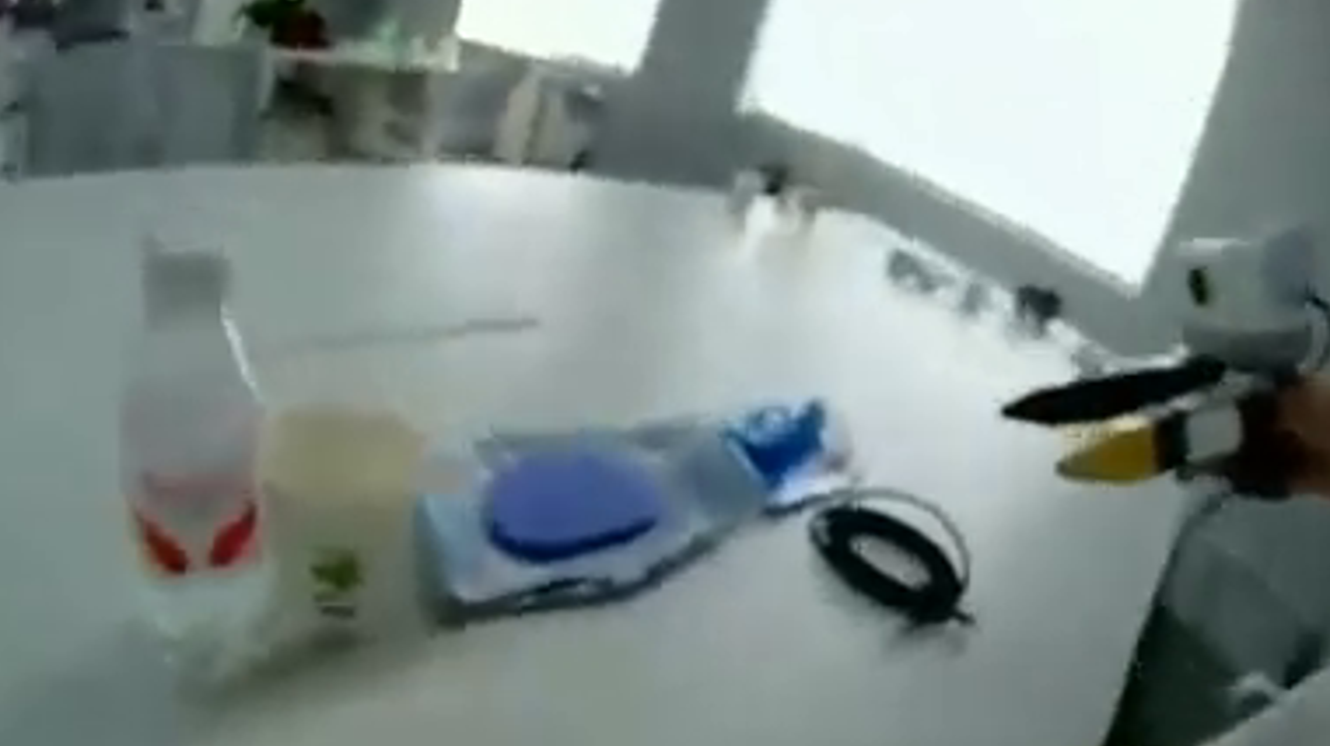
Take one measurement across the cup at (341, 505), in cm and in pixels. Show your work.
Physical size ≈ 10.2 cm
Edge pixels: (339, 635), (344, 407)
Size in pixels = √((344 − 339)² + (635 − 407)²) = 228 px
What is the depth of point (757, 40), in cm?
261.2
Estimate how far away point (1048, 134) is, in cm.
193.9
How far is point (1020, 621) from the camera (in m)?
0.456
